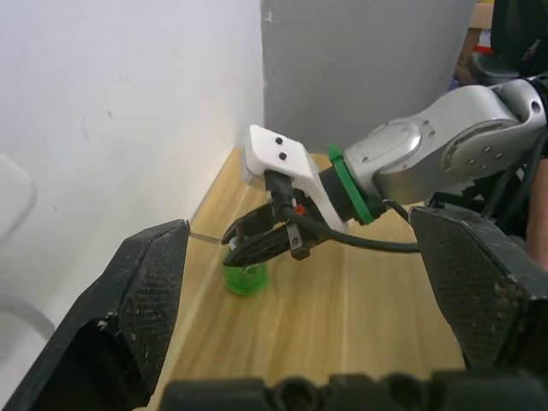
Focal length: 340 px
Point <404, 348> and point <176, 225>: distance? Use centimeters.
approximately 27.4 cm

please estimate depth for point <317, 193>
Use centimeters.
approximately 25.8 cm

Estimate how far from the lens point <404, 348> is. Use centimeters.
approximately 29.9 cm

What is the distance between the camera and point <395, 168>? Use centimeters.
approximately 24.6 cm

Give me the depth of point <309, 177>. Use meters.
approximately 0.252 m

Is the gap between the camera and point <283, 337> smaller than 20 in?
yes

